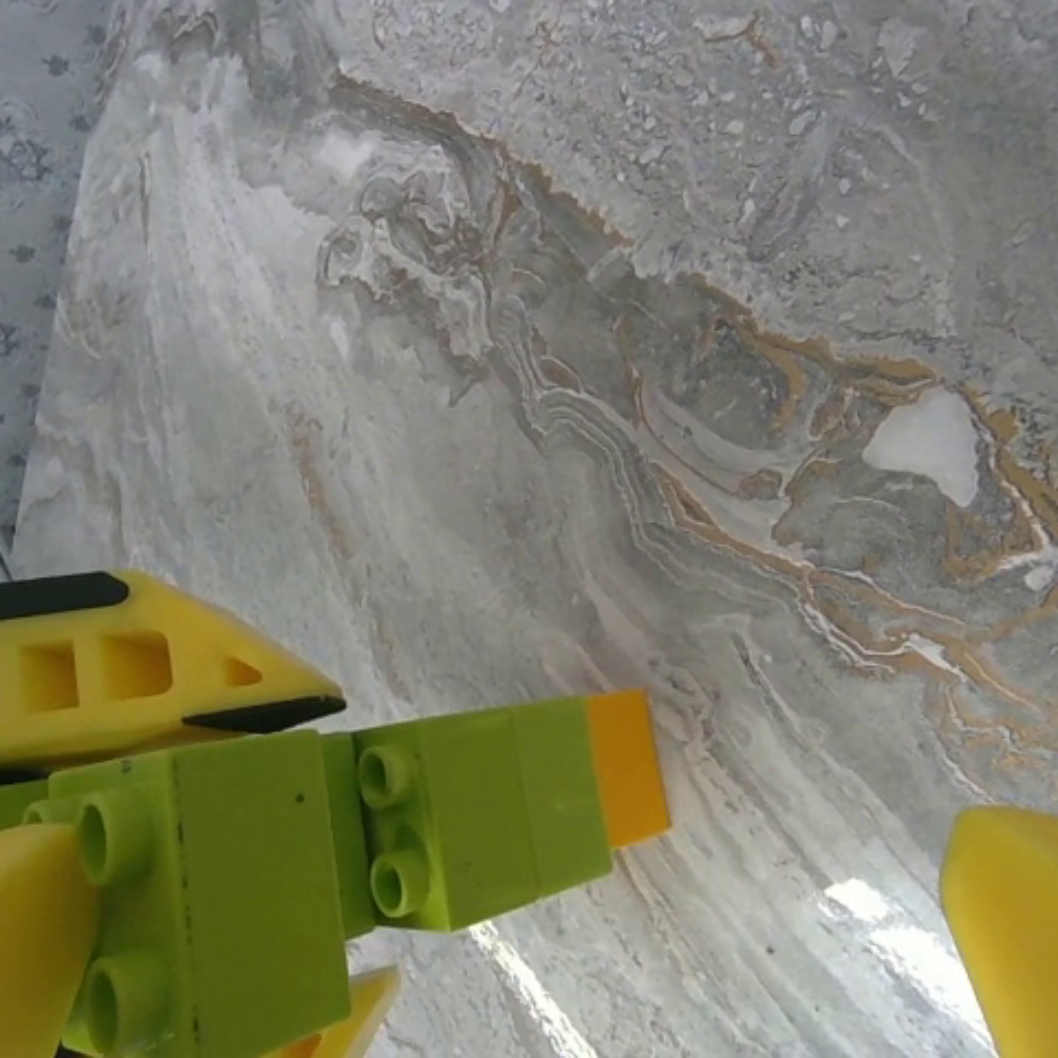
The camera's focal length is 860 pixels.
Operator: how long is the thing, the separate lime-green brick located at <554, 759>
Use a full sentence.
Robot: The longest side of the separate lime-green brick located at <554, 759> is approximately 1.2 inches.
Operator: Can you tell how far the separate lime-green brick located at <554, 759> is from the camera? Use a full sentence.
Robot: The depth at the separate lime-green brick located at <554, 759> is 5.9 inches.
